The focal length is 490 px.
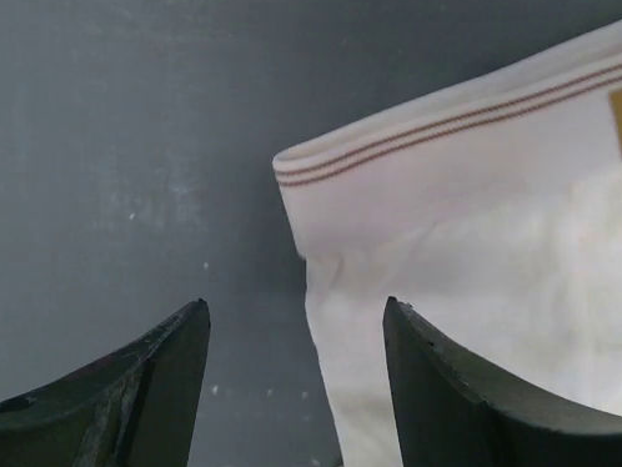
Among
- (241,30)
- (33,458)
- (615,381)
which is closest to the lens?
(33,458)

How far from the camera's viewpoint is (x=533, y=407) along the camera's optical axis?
0.07 meters

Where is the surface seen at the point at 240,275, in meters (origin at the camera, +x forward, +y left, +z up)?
(0.177, 0.026, -0.015)

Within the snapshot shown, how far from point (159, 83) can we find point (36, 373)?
0.413ft

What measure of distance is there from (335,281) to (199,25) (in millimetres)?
95

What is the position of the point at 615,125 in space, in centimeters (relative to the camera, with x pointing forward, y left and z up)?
(15.9, -9.9, 3.5)

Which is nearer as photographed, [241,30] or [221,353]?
[241,30]

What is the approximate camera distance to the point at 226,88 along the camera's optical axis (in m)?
0.15

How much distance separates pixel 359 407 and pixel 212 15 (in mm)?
155

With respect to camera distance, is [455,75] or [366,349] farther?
[366,349]

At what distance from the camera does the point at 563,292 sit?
0.598 ft

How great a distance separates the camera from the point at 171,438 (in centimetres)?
10.5

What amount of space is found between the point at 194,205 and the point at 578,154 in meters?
0.13

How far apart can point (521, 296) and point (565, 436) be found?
144 mm

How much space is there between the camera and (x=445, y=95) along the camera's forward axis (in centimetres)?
15.5

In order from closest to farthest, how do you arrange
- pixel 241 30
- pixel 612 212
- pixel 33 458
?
pixel 33 458
pixel 241 30
pixel 612 212

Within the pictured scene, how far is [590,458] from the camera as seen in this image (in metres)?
0.04

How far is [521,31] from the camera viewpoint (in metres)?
0.15

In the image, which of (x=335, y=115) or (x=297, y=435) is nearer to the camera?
(x=335, y=115)

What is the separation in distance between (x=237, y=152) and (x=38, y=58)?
0.218 feet

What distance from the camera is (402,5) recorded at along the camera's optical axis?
14.6cm

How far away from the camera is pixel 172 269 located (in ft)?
0.58

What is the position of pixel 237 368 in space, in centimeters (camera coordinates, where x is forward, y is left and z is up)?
(19.2, 2.9, -5.4)
